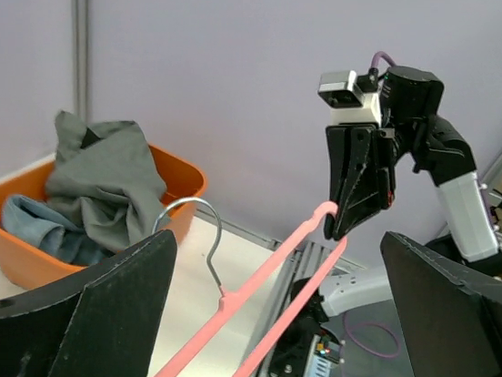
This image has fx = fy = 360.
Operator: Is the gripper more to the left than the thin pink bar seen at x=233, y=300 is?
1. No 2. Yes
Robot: 1
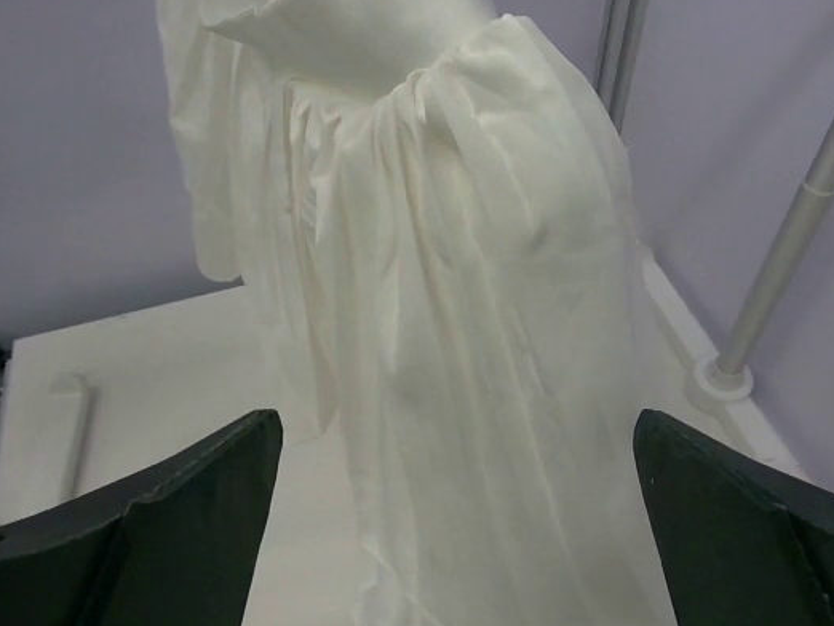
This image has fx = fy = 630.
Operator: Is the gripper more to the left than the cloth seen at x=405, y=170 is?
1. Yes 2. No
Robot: 2
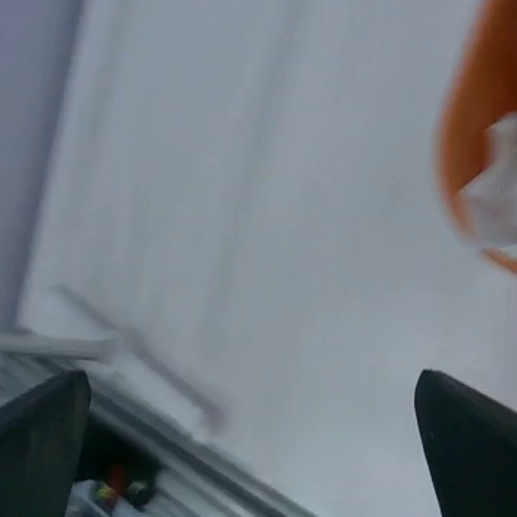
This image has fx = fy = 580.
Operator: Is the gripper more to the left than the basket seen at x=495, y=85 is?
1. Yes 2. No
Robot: 1
